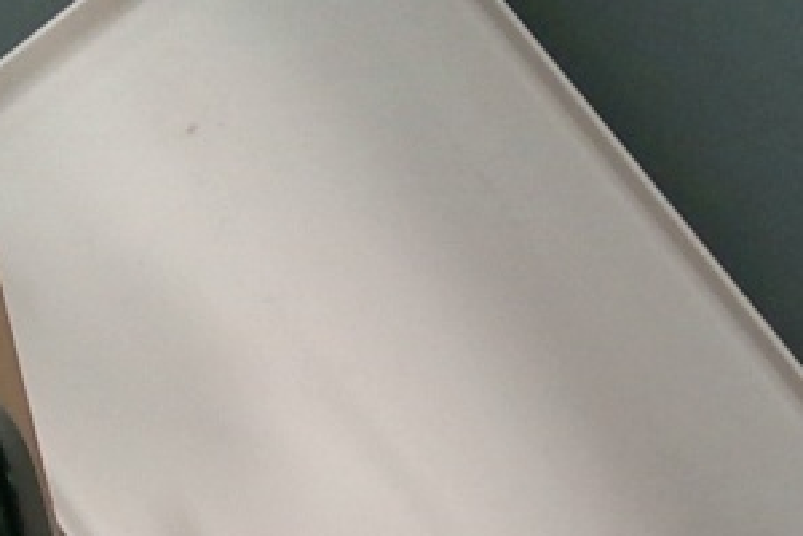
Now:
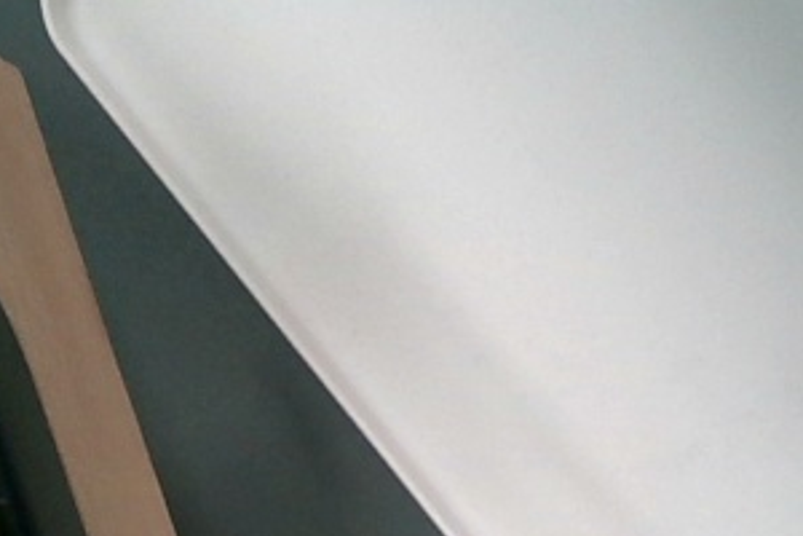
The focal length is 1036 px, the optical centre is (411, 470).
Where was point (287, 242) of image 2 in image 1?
[72, 441]
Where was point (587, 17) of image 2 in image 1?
[351, 268]
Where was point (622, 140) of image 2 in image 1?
[377, 373]
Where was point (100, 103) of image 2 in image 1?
out of view
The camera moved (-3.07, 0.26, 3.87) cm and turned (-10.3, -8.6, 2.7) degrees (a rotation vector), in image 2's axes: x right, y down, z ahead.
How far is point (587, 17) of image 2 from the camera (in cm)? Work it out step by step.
Match in image 1: (351, 268)
Lens distortion: small
With the camera's turn undone = (351, 268) rotated by (10.3, 8.6, -2.7) degrees = (494, 64)
Disparity in x = 494 - 587 = -93 px
Pixels from centre = 494 - 411 = 83 px
Depth = (focal length * move right - pixels from centre * move ahead) / disparity = (1036 * (-3.07) - 83 * 3.87) / (-93) = (-3180.52 - 321.21) / (-93) = -3501.73 / (-93) = 37.7 cm
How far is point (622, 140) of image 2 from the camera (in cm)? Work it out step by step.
Match in image 1: (377, 373)
Lens distortion: small
With the camera's turn undone = (377, 373) rotated by (10.3, 8.6, -2.7) degrees = (526, 176)
Disparity in x = 526 - 622 = -96 px
Pixels from centre = 526 - 411 = 115 px
Depth = (focal length * move right - pixels from centre * move ahead) / disparity = (1036 * (-3.07) - 115 * 3.87) / (-96) = (-3180.52 - 445.05) / (-96) = -3625.57 / (-96) = 37.8 cm
